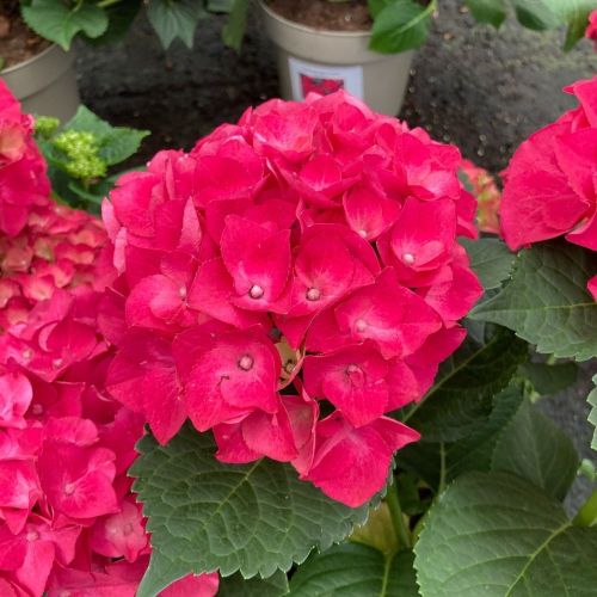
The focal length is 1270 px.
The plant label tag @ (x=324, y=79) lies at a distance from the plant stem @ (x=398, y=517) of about 23.1 inches.
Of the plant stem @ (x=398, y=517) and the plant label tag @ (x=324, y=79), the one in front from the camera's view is the plant stem.
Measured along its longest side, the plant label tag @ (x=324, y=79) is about 2.7 inches.
